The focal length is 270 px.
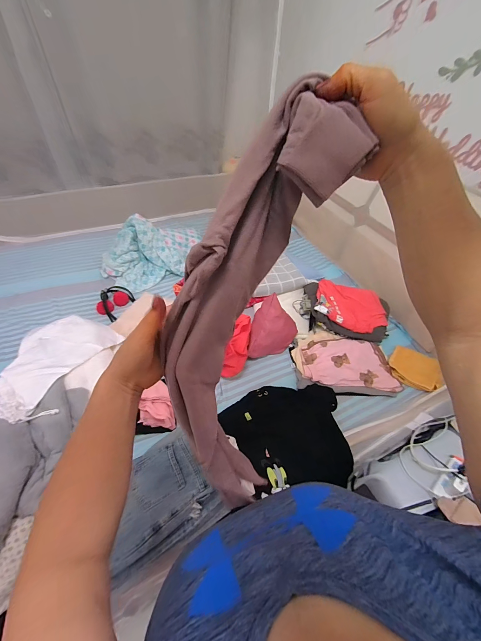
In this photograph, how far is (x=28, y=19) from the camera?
1402mm

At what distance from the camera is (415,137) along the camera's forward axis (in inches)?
9.13

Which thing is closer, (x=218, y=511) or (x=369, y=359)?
(x=218, y=511)

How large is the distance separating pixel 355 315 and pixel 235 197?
110.5cm

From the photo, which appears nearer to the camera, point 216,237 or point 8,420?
point 216,237

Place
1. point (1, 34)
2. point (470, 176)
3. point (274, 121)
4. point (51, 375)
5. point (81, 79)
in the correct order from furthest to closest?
point (81, 79) > point (1, 34) > point (470, 176) > point (51, 375) > point (274, 121)

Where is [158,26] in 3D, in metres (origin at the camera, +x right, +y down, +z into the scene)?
(-0.516, -1.850, 1.701)

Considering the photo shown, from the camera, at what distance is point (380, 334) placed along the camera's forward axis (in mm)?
1192

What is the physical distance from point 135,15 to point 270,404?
2.366 metres

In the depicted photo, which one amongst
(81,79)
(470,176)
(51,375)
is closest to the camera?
(51,375)

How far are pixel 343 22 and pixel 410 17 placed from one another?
0.354 meters

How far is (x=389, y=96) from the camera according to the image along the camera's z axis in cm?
22.2

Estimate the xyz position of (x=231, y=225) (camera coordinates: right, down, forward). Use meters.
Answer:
(-0.009, -0.097, 0.275)

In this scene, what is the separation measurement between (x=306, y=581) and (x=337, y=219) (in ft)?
5.232

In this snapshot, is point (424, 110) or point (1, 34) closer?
point (424, 110)

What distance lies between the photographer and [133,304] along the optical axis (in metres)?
1.343

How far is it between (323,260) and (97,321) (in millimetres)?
1223

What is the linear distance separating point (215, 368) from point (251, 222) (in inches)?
7.19

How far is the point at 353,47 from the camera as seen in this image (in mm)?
1340

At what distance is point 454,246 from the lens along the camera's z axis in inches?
9.92

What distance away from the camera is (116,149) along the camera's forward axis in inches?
77.46

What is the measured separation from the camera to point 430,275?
273 millimetres

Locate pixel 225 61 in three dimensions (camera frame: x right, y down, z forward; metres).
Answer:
(-0.103, -1.820, 1.899)
